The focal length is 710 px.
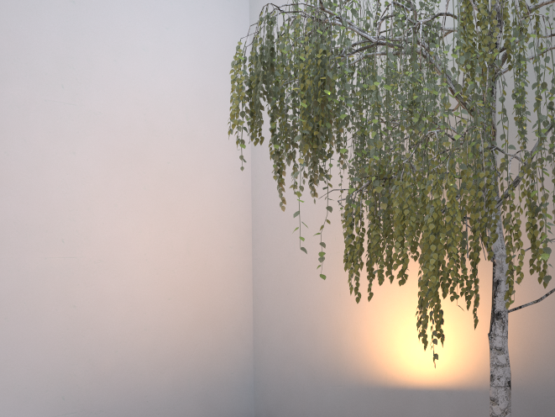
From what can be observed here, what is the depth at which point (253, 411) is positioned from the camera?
17.1ft

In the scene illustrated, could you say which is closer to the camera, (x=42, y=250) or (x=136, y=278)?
(x=42, y=250)

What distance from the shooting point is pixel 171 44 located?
5.09 metres

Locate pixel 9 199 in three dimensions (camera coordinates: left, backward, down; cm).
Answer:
(136, -432, -3)

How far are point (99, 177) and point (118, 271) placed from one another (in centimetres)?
57

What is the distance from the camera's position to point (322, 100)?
9.06 ft

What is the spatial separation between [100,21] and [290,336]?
2287 mm

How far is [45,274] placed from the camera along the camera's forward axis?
4392mm

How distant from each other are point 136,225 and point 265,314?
1076 mm

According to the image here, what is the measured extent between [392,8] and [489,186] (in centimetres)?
90

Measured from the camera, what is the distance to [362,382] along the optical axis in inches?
177

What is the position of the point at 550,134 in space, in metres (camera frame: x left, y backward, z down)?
(-1.43, -3.65, -0.42)

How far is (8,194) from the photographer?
4.32 meters

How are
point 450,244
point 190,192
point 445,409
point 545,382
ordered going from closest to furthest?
point 450,244, point 545,382, point 445,409, point 190,192

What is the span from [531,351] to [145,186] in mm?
2629

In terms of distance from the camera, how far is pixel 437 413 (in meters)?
4.05

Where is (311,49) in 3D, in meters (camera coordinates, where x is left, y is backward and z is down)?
(-0.12, -2.79, -0.60)

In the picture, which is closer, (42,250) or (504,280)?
(504,280)

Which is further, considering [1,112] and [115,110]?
[115,110]

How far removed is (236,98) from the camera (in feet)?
9.80

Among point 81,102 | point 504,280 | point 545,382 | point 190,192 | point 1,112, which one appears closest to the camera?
point 504,280

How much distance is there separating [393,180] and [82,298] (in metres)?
2.30

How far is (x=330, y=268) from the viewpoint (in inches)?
188
